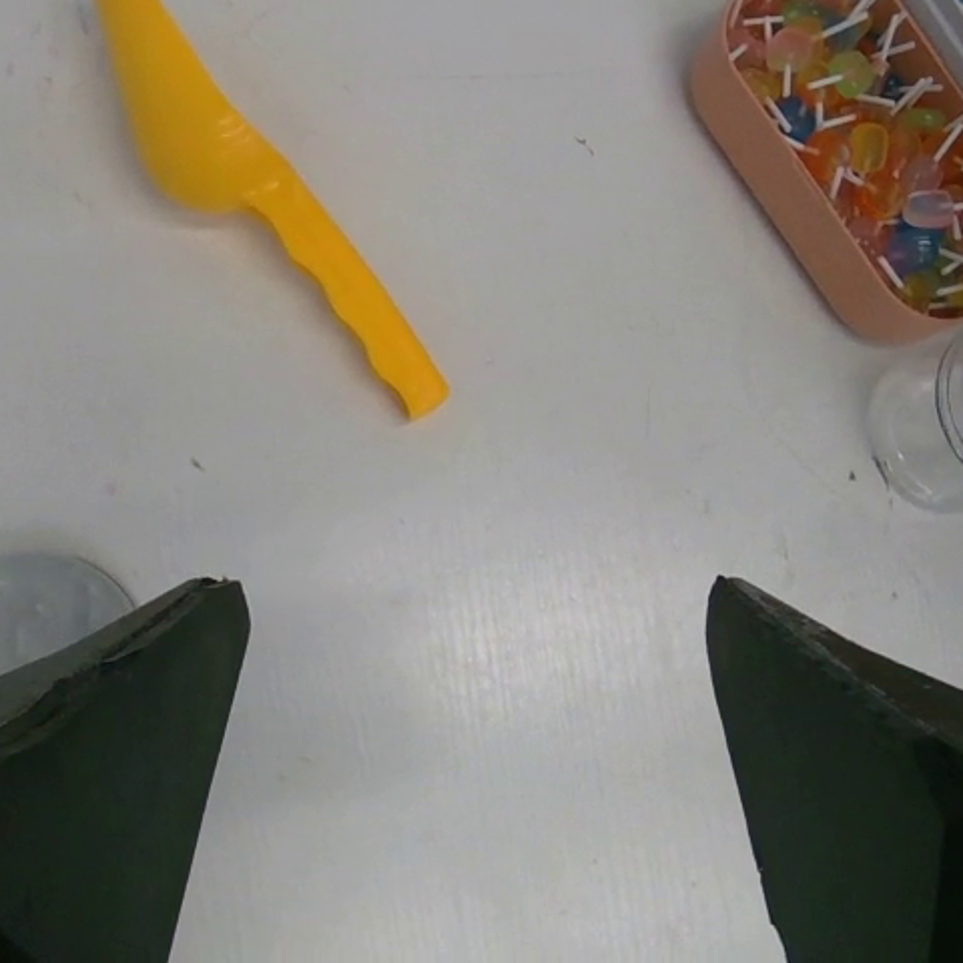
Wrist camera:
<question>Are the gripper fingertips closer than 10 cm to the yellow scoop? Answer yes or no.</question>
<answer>no</answer>
